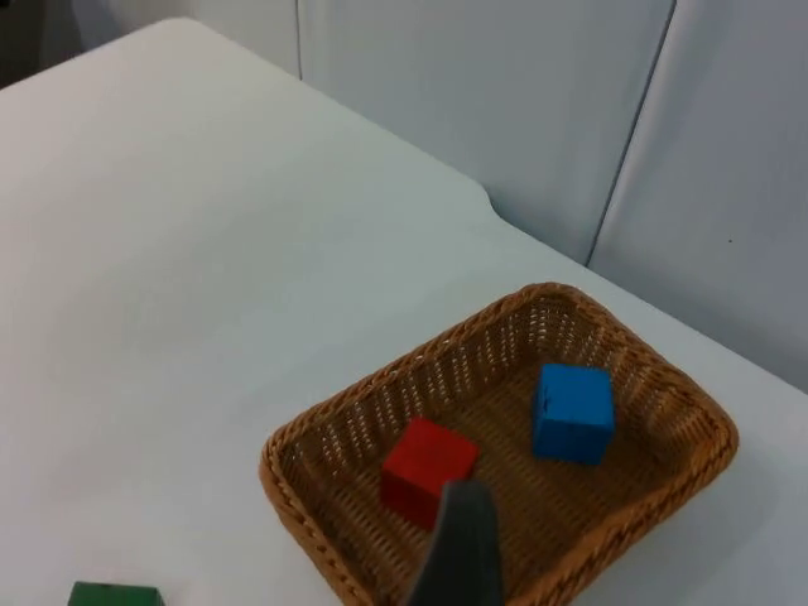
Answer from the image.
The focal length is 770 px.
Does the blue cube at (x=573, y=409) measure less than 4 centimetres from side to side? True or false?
False.
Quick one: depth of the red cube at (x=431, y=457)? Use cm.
50.4
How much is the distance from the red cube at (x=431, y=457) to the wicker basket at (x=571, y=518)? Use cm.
11.5
